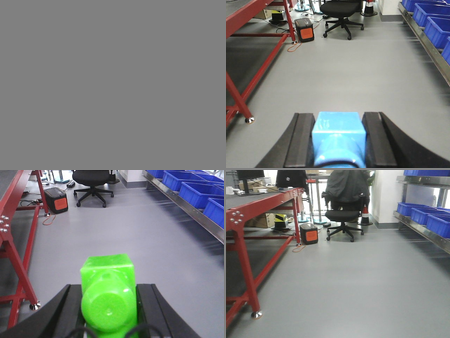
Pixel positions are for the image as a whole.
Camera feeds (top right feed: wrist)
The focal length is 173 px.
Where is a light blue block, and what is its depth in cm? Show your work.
Pixel: (338, 129)
Edge pixels: (312, 139), (366, 140)
Size in pixels = sqrt((366 - 312)**2 + (140 - 139)**2) = 54 px
Actual size ~ 3.0 cm
Depth = focal length * actual size / size in pixels = 173 * 3.0 / 54 = 9.6 cm
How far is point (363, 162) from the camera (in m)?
0.093
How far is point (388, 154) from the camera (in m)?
0.083
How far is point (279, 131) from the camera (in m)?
1.380
